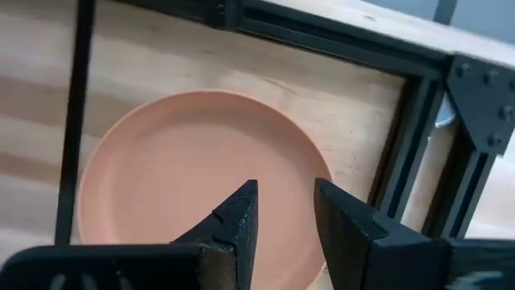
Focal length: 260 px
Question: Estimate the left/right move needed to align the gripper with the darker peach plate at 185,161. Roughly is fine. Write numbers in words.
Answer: Left: seven centimetres

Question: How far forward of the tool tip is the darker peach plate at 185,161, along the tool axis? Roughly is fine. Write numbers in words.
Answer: Nine centimetres

